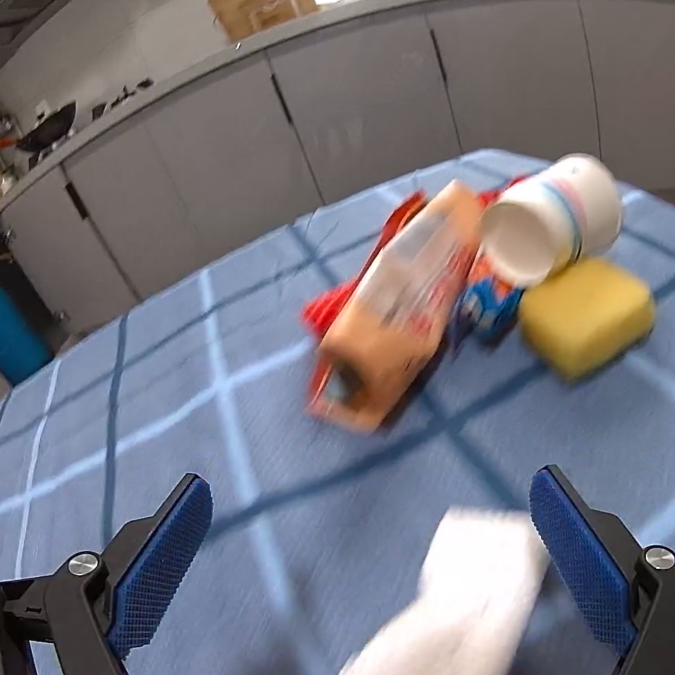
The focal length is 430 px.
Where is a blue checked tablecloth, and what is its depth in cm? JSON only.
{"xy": [163, 402], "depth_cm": 28.8}
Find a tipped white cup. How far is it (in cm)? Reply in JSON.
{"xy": [551, 214], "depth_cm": 20.1}
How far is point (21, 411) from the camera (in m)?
0.361
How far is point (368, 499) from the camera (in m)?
0.190
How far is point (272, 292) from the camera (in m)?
0.345
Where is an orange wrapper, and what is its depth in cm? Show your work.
Location: (399, 304)
Edges: (358, 279), (444, 335)
Size in pixels = √((444 − 358)² + (335 − 279)²) = 103 px
Real size ≈ 5.7 cm
Distance from the camera = focal length × real size / size in pixels = 430 × 5.7 / 103 = 23.8 cm
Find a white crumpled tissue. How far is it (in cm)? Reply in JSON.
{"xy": [441, 637], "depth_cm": 11.0}
